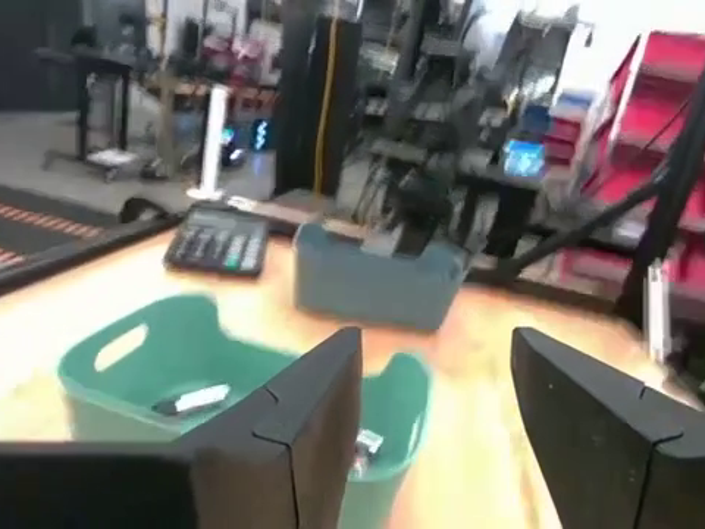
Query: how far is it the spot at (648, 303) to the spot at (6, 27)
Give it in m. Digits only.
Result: 5.64
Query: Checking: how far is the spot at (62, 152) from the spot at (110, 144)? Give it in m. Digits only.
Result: 0.40
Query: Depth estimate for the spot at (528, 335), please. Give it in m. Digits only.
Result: 0.10
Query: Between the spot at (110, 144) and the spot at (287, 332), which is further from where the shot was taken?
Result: spot at (110, 144)
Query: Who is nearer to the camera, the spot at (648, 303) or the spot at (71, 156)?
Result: spot at (648, 303)
